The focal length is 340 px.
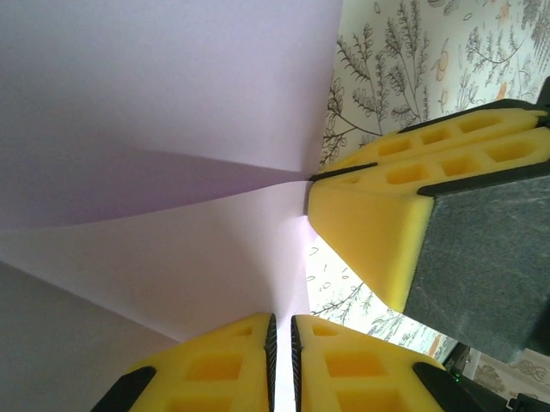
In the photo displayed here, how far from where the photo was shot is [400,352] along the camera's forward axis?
0.068m

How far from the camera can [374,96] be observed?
126 millimetres

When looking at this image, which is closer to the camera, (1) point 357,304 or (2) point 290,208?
(2) point 290,208

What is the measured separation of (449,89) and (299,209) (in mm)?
124

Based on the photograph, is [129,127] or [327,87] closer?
[129,127]

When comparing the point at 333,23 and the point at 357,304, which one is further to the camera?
the point at 357,304

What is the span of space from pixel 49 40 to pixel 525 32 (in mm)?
319

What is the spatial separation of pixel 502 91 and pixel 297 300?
9.46 inches

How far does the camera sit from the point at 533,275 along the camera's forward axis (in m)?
0.075

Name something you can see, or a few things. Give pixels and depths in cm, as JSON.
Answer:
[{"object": "paper", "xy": [173, 86], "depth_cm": 7.0}]

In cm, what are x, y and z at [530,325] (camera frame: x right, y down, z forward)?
(6.2, 2.9, 8.1)

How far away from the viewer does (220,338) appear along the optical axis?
2.95 inches

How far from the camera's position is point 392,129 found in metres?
0.144

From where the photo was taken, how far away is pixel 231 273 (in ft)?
0.329

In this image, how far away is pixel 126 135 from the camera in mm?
67

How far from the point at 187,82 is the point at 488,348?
100 mm

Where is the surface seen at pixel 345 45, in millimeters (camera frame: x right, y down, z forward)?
(22, -51, 106)

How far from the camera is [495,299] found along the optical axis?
8.0 centimetres
